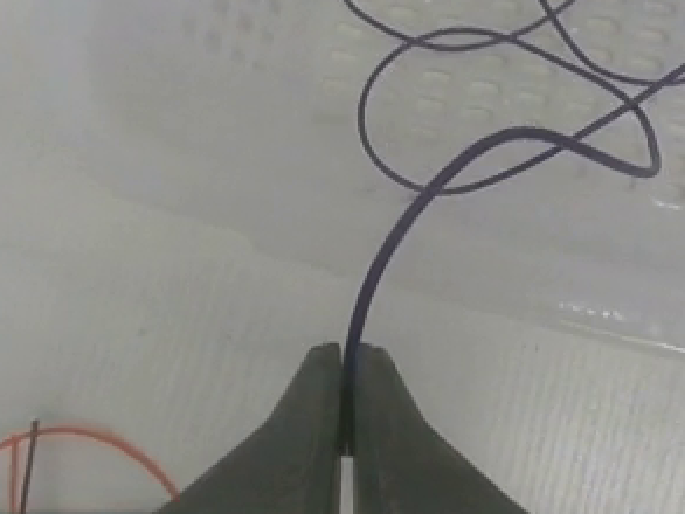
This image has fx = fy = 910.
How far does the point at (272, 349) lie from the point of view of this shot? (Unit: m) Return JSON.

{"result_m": 0.297}

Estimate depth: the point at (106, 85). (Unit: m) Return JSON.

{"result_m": 0.210}

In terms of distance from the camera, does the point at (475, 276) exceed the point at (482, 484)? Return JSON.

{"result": true}

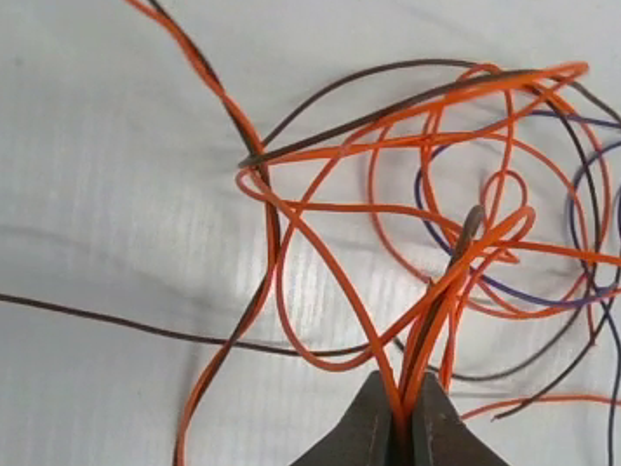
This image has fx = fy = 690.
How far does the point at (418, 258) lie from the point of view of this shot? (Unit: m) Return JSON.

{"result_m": 0.242}

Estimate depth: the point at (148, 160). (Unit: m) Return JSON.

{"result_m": 0.219}

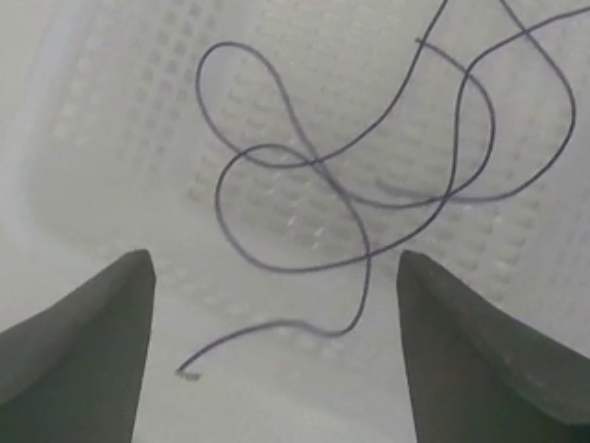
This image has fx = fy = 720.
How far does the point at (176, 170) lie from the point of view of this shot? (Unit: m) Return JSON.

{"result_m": 0.392}

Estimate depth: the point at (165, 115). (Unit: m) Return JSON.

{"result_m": 0.366}

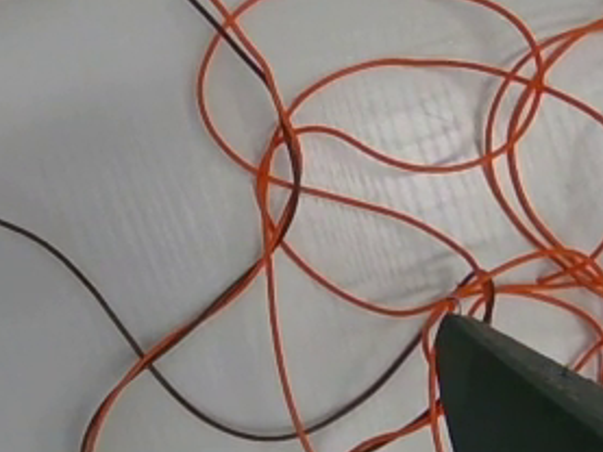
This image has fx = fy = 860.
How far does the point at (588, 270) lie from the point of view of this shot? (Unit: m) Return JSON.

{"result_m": 0.293}

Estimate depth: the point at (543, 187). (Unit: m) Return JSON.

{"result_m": 0.291}

